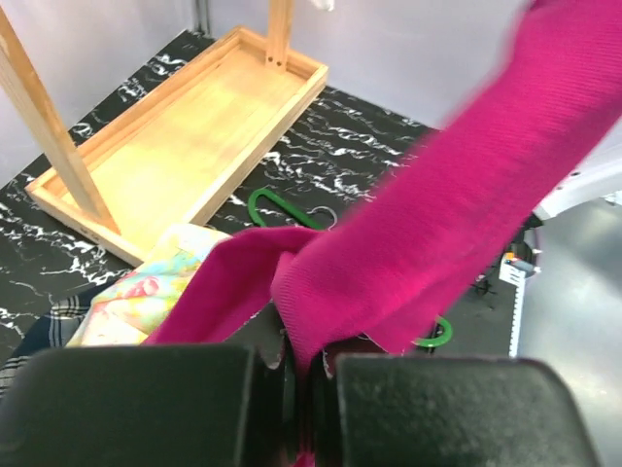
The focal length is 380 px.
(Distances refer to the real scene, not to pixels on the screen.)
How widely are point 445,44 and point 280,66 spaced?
0.351 meters

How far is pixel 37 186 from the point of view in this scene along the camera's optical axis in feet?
1.868

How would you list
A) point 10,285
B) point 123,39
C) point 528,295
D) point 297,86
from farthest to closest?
point 297,86, point 123,39, point 528,295, point 10,285

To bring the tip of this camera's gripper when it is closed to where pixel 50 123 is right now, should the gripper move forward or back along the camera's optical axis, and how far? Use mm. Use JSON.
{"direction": "forward", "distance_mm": 242}

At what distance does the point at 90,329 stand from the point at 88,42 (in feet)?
1.889

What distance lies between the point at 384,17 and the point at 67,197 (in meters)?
0.676

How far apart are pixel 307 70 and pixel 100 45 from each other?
15.97 inches

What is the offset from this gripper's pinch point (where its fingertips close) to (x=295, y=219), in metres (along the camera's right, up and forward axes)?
(-0.027, 0.050, 0.522)

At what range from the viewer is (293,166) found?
0.732 m

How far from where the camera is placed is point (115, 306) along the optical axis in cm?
33.2

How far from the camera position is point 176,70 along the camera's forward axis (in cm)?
82.2

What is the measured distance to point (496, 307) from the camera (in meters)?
0.639

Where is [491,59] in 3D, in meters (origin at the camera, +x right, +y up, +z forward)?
(0.352, 0.348, 0.738)

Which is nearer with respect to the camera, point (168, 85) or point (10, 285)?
point (10, 285)

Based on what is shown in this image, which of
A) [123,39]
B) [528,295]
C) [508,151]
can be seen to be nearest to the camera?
[508,151]

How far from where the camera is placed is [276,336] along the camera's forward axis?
0.087 meters

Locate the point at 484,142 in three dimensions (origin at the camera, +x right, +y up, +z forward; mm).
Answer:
(36, 20, 79)

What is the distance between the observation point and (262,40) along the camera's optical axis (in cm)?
84.1

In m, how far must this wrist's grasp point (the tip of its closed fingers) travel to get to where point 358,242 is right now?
0.066

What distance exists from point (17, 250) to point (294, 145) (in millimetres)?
499

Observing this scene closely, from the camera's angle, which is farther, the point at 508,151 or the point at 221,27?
the point at 221,27

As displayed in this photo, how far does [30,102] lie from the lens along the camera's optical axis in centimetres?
36.6

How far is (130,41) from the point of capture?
752 millimetres

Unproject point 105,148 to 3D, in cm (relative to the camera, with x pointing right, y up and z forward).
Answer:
(-36.2, 15.5, 65.7)

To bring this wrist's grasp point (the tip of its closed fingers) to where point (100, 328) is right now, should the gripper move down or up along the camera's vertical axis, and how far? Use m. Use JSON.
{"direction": "down", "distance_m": 0.059}

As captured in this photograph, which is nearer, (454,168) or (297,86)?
(454,168)

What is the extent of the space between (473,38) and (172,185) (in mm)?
629
